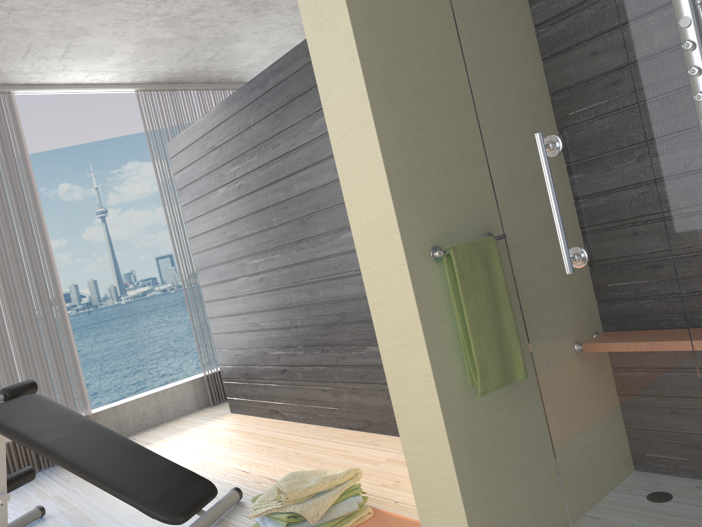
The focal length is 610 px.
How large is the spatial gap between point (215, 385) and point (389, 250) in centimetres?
389

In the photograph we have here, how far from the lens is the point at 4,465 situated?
9.90 feet

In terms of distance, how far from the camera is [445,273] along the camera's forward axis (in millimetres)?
1731

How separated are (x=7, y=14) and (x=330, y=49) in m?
2.69

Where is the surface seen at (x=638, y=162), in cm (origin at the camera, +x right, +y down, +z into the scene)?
(54, -19, 115)

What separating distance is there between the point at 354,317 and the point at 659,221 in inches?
89.3

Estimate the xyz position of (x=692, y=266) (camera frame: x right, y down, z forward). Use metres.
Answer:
(0.63, 0.01, 1.11)

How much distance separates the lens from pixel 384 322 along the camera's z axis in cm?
176

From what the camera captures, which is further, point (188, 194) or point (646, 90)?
point (188, 194)

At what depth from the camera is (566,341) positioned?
134 centimetres

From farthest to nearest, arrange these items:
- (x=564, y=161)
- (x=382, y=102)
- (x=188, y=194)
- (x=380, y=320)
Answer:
(x=188, y=194) → (x=380, y=320) → (x=382, y=102) → (x=564, y=161)

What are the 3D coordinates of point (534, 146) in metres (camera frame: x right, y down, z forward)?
(0.40, -0.25, 1.31)

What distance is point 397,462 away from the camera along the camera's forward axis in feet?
9.37

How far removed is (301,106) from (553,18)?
2216 millimetres

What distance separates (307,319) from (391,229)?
6.81 ft

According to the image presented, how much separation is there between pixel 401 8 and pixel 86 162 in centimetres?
3405

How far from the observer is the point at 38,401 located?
3002 millimetres

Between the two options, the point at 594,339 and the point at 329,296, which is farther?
the point at 329,296

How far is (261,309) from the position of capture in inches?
160

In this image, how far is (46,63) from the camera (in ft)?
13.9

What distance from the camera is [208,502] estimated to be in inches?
104

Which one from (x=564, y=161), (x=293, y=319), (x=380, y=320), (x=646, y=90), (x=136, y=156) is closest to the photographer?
(x=646, y=90)

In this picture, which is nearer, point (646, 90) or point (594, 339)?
point (646, 90)
